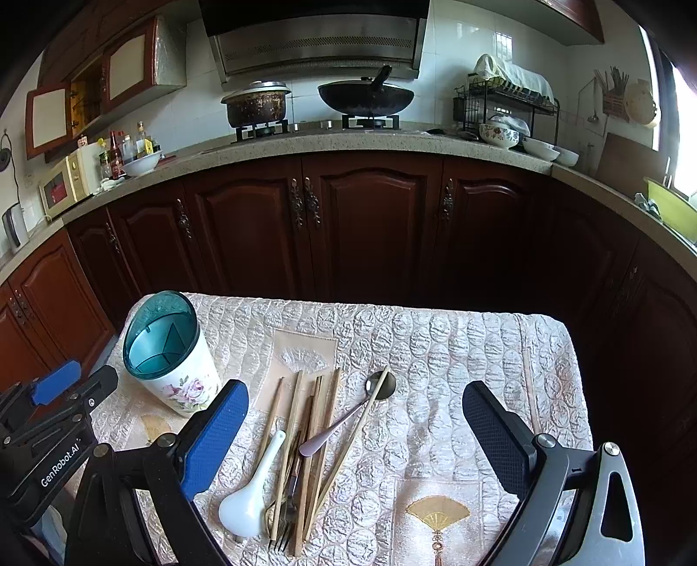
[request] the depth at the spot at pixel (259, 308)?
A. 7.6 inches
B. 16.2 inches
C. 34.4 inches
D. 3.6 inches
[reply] B
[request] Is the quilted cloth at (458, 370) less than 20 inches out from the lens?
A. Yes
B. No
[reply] A
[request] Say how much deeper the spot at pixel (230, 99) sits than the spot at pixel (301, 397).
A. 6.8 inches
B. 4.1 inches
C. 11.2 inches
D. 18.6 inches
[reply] C
